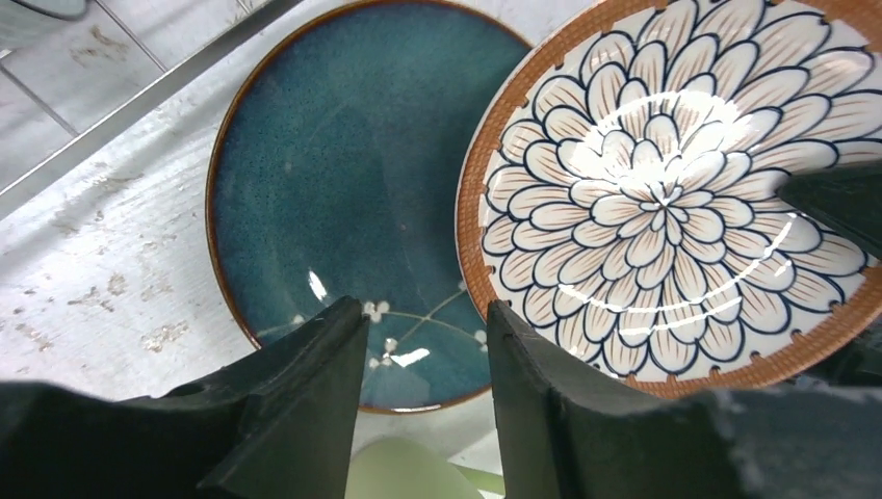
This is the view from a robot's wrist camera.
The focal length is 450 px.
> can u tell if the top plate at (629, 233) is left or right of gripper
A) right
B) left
A)
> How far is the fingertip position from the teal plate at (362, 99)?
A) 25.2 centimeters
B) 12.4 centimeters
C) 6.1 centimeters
B)
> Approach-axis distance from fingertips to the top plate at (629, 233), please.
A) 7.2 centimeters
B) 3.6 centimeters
A)
